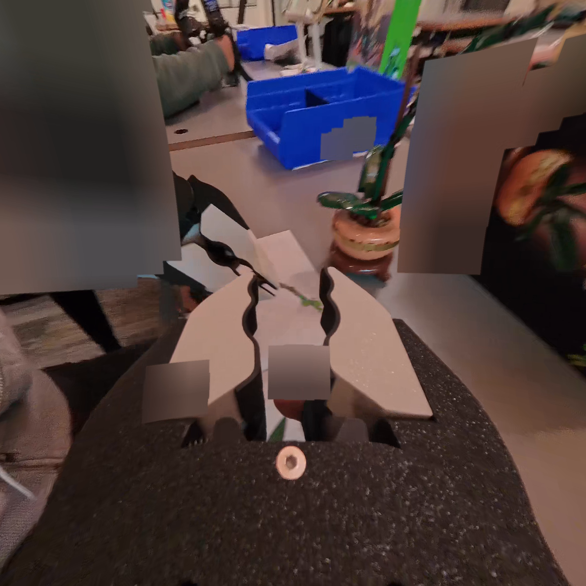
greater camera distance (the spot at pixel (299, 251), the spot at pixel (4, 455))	spot at pixel (299, 251)
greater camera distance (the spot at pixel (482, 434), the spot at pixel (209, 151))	spot at pixel (209, 151)
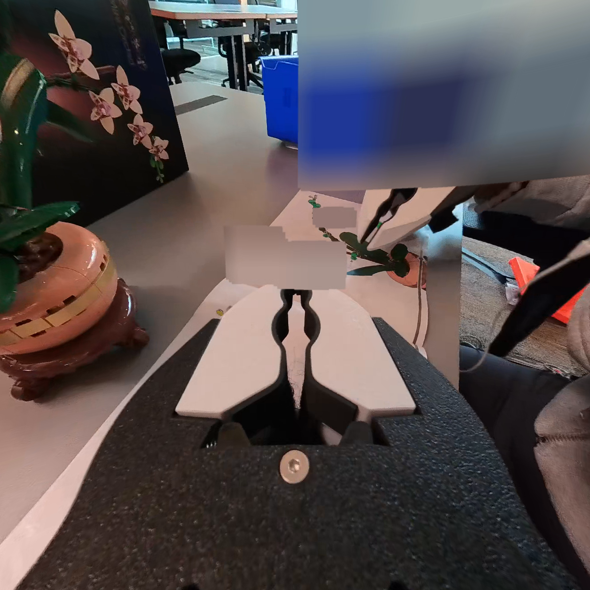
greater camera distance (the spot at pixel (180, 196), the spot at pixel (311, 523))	spot at pixel (180, 196)
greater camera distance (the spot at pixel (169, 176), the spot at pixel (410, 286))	spot at pixel (169, 176)
